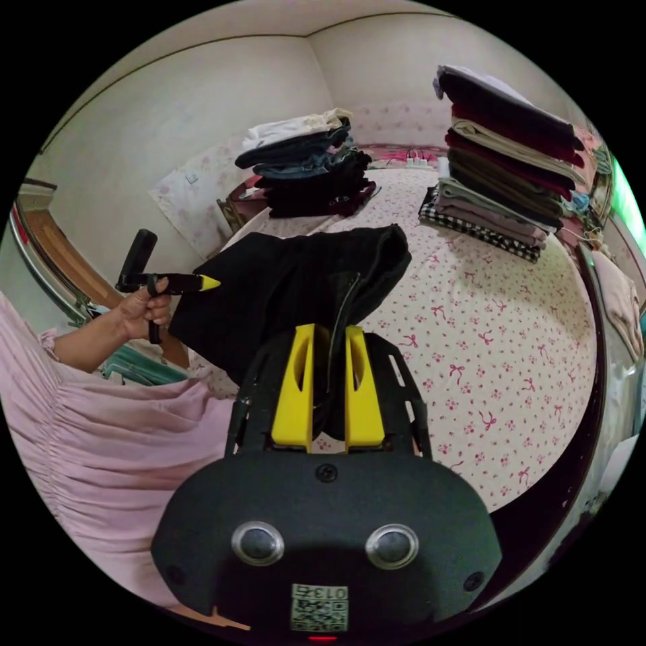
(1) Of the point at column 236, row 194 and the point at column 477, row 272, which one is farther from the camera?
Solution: the point at column 236, row 194
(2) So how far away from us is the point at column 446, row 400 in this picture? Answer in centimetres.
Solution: 31 cm
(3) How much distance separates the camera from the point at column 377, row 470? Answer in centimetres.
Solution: 4 cm
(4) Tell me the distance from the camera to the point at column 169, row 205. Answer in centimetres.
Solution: 149 cm
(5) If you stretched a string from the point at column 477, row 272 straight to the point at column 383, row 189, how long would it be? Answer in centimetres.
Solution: 71 cm
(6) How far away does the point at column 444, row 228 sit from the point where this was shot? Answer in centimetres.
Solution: 55 cm
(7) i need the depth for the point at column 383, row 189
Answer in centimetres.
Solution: 82 cm
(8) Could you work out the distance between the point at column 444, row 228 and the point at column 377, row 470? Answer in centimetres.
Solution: 78 cm
